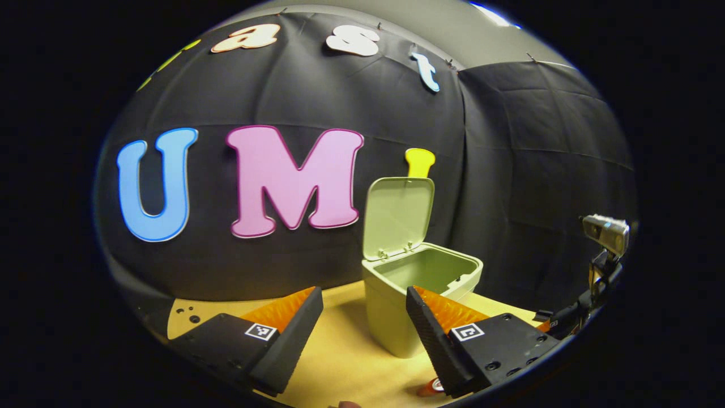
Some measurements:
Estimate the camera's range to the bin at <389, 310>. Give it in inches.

11.0 inches

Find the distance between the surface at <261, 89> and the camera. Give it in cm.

30.4 centimetres

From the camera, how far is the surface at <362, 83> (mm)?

450 millimetres

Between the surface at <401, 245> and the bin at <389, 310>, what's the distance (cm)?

17.8 centimetres

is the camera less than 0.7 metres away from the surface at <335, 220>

yes

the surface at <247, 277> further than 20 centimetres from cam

yes

